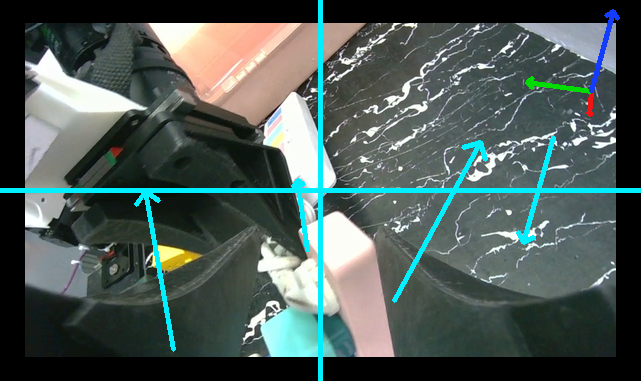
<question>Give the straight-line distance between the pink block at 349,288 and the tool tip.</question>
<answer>1.4 in.</answer>
